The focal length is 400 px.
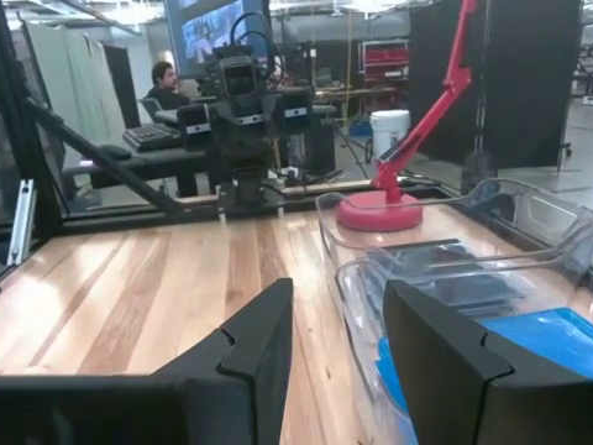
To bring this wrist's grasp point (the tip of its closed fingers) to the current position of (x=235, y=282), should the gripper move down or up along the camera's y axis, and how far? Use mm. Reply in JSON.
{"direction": "down", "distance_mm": 58}

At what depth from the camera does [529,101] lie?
4279mm

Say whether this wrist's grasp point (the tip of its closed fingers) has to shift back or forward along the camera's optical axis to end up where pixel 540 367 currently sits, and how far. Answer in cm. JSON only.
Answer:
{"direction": "back", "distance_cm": 4.8}

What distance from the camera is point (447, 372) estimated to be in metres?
0.069

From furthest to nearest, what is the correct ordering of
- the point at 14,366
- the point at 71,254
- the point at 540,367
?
the point at 71,254 → the point at 14,366 → the point at 540,367

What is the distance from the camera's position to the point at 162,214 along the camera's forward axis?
2.512 feet

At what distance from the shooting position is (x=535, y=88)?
422.9 cm

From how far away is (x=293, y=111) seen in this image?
587 millimetres

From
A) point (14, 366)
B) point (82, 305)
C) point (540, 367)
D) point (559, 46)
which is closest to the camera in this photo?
point (540, 367)

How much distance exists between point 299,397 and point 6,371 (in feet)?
0.929

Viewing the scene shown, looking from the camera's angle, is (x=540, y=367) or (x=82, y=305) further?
(x=82, y=305)

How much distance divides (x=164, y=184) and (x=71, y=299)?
26.59 inches

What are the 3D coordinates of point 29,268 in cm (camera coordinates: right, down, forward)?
(-40.2, 7.0, 60.6)

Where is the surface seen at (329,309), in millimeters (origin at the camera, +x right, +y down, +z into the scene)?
(35, 92, 424)

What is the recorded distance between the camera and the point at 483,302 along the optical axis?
336 millimetres

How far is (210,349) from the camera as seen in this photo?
0.068 meters

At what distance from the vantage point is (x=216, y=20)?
1.237 metres

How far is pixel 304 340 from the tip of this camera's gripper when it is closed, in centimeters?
28.6

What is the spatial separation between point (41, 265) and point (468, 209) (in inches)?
27.90

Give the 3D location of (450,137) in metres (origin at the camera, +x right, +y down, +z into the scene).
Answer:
(1.884, -1.036, 4.894)

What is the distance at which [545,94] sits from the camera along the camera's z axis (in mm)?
4239

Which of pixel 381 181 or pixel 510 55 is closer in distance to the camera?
pixel 381 181

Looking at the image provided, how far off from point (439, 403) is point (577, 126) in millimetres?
6482

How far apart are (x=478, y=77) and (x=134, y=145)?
13.503 ft

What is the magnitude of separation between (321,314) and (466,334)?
1.157 ft

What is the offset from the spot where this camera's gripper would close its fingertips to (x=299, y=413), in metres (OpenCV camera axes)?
(-0.010, 0.123, 0.189)

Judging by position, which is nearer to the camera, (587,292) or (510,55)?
(587,292)
